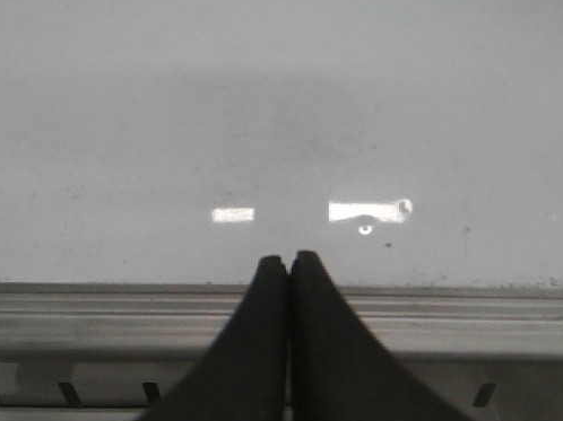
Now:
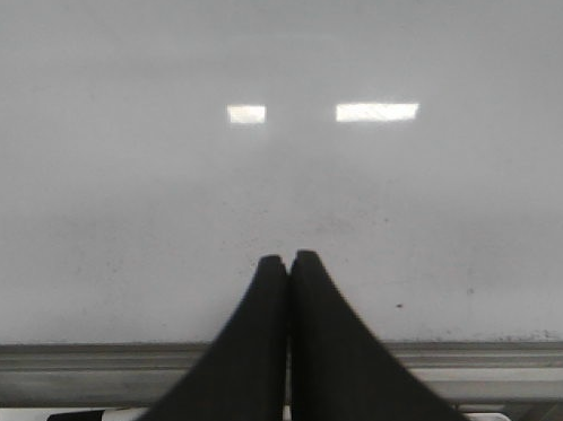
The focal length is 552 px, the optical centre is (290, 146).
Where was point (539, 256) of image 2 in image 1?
[540, 197]
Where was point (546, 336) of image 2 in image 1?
[553, 284]
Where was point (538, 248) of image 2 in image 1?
[539, 188]
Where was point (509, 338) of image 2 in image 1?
[511, 285]
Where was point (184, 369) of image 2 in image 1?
[144, 313]
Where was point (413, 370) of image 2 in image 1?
[404, 319]
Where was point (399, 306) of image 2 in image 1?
[388, 245]
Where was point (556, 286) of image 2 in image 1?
[561, 229]
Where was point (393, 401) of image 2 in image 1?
on the gripper
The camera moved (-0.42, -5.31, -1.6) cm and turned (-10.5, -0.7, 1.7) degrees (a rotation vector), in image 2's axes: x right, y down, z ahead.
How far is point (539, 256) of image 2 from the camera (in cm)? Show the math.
Same point in image 1: (540, 197)
Lens distortion: small
Corrected for the turn = (540, 197) rotated by (10.5, 0.7, -1.7) degrees = (548, 88)
Shift in y = 88 - 256 = -168 px
Pixels from centre = 88 - 146 = -58 px
Depth = (focal length * move down - pixels from centre * move ahead) / shift = (552 * (-5.31) - (-58) * (-1.6)) / (-168) = (-2931.12 - 92.8) / (-168) = -3023.92 / (-168) = 18.0 cm
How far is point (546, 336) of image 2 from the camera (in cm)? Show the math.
Same point in image 1: (553, 284)
Lens distortion: small
Corrected for the turn = (553, 284) rotated by (10.5, 0.7, -1.7) degrees = (557, 173)
Shift in y = 173 - 336 = -163 px
Pixels from centre = 173 - 146 = 27 px
Depth = (focal length * move down - pixels from centre * move ahead) / shift = (552 * (-5.31) - 27 * (-1.6)) / (-163) = (-2931.12 - (-43.2)) / (-163) = -2887.92 / (-163) = 17.7 cm
